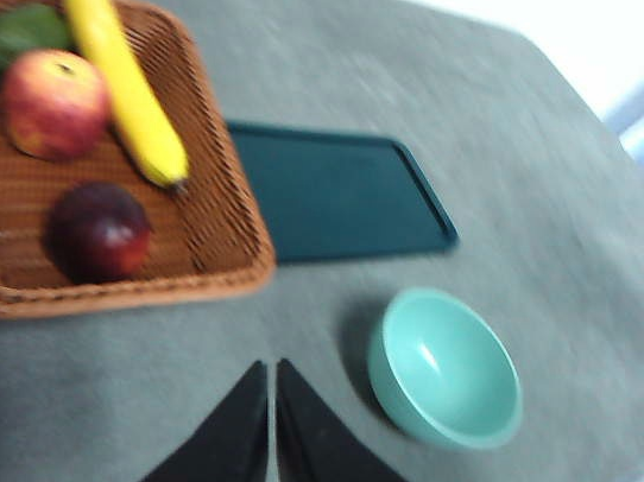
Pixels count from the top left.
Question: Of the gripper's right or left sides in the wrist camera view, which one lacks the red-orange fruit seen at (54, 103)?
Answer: right

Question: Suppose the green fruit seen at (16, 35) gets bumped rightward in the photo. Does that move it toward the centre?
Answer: yes

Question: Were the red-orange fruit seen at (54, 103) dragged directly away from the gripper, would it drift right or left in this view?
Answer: left

